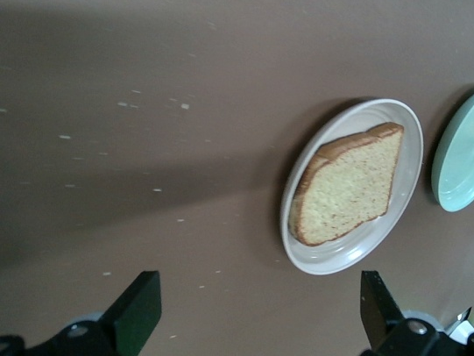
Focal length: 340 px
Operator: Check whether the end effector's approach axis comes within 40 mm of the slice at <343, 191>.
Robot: No
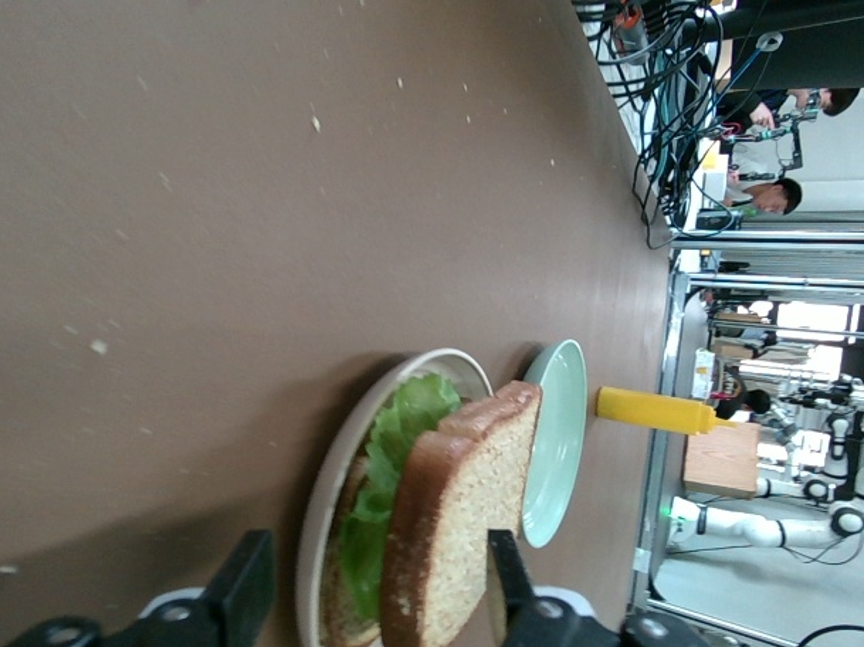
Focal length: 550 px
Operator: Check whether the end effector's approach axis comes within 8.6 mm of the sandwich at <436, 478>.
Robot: No
